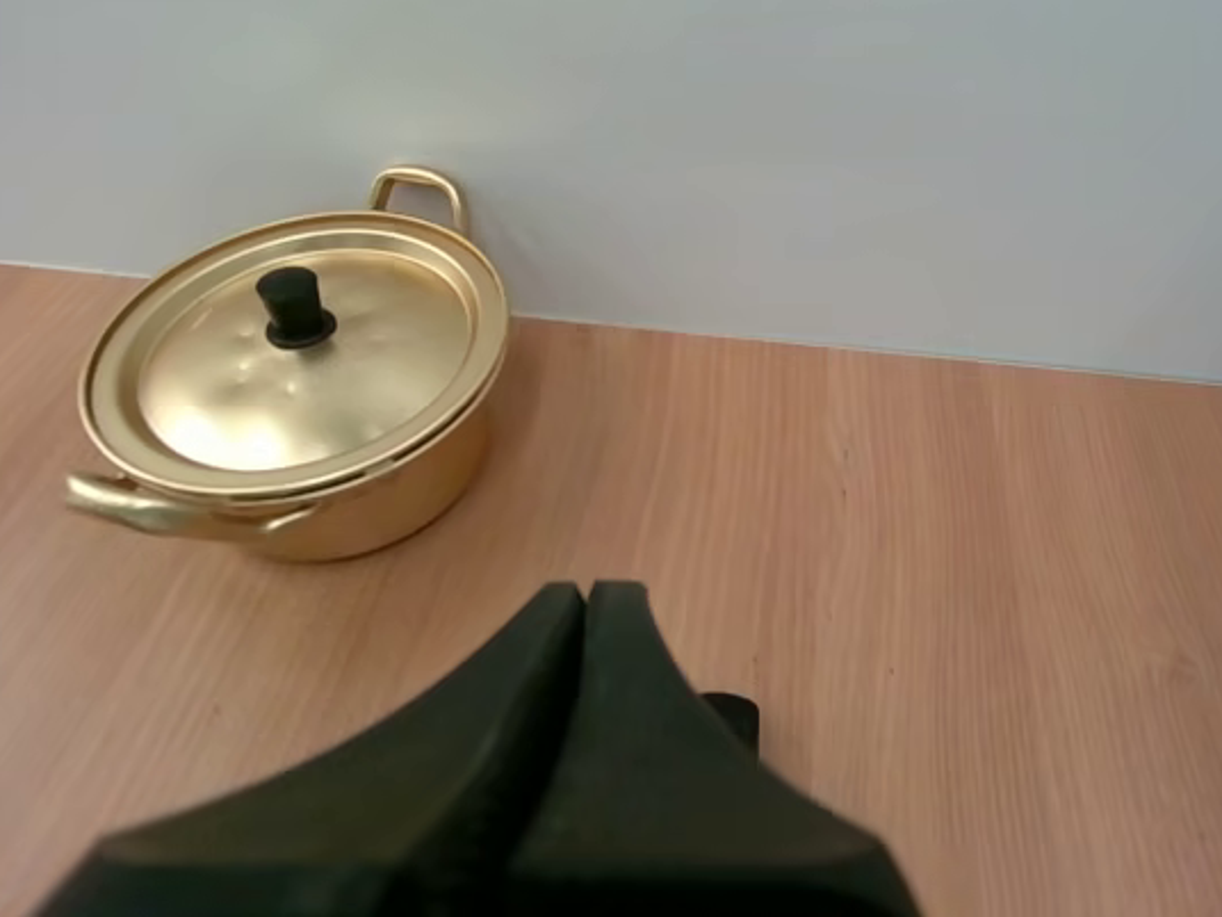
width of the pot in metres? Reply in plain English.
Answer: About 0.171m, judging by the image.
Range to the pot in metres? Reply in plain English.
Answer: 0.340m, roughly.
